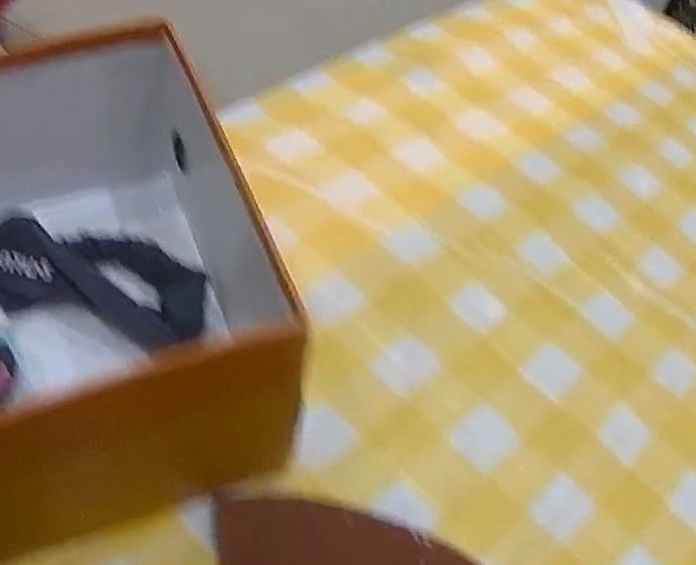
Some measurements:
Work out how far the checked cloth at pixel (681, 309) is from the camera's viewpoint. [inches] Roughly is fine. 18 inches
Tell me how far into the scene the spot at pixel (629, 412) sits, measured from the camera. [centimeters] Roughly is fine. 39 centimeters
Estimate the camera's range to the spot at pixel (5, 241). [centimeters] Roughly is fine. 37 centimeters
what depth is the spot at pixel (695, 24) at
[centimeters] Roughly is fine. 120 centimeters
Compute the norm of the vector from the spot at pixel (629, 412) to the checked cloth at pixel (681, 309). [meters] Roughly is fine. 0.10 meters
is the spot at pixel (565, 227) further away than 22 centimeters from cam yes
